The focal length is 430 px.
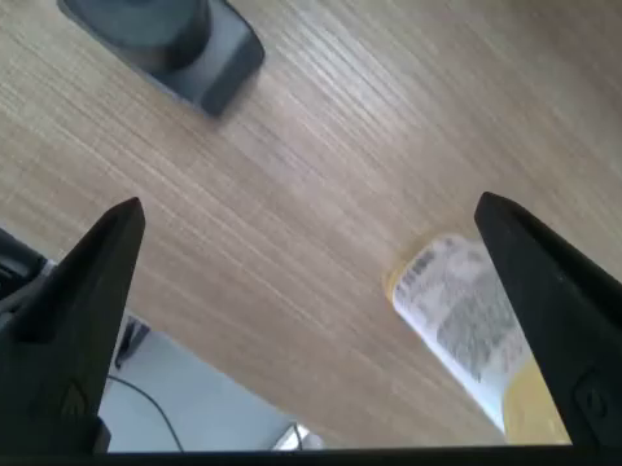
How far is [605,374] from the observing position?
77mm

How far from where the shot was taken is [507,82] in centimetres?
23.8

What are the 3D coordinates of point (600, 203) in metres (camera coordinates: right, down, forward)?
(0.170, -0.017, 0.264)

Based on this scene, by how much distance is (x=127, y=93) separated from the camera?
202mm

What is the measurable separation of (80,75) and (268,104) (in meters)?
0.093

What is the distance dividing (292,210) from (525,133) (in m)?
0.137

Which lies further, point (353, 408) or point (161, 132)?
point (353, 408)

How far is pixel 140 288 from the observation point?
222 mm

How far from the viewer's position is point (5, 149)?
0.197 m

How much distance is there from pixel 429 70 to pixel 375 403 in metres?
0.195

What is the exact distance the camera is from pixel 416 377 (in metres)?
0.266

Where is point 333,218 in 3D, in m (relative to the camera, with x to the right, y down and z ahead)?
(0.012, -0.008, 0.234)

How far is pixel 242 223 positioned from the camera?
0.226m

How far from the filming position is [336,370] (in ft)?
0.834

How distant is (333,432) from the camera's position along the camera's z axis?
266 mm

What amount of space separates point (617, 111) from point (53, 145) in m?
0.307

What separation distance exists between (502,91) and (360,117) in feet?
0.262

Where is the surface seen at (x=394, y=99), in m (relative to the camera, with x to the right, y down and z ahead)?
(0.044, -0.071, 0.228)

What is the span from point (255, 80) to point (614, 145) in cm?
20.9
